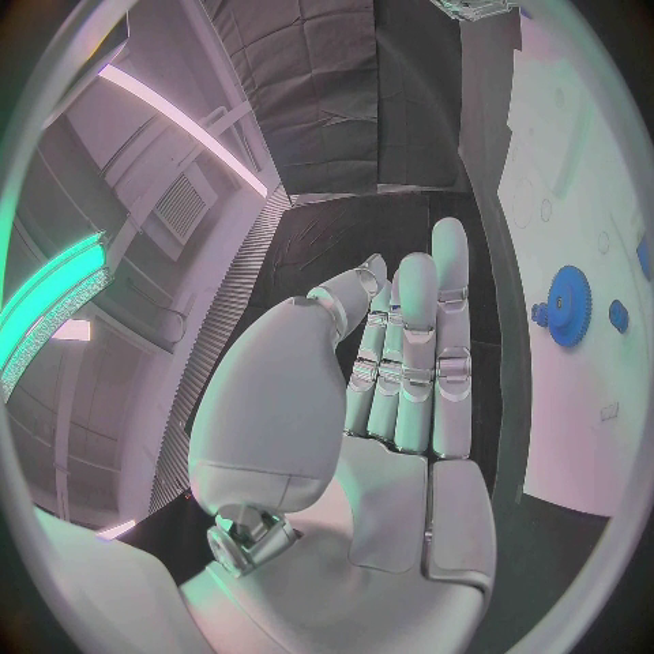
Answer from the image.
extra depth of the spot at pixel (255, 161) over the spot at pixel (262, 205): 31.6 cm.
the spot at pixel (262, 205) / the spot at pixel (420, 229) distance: 162.4 cm.
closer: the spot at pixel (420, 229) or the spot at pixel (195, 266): The spot at pixel (420, 229).
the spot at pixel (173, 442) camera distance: 86.4 cm.
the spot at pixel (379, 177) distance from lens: 109.0 cm.
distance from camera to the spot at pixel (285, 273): 109.4 cm.
